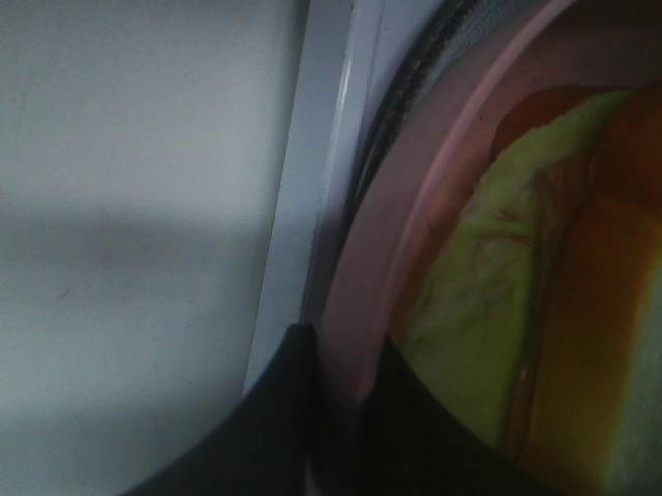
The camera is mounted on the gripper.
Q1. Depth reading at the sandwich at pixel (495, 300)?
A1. 0.121 metres.

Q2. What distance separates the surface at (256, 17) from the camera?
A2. 0.167 metres.

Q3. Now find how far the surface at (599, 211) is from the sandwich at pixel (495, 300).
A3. 0.030 metres.

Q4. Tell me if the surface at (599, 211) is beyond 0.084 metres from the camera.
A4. Yes.

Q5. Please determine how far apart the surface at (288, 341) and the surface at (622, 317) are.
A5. 0.068 metres.

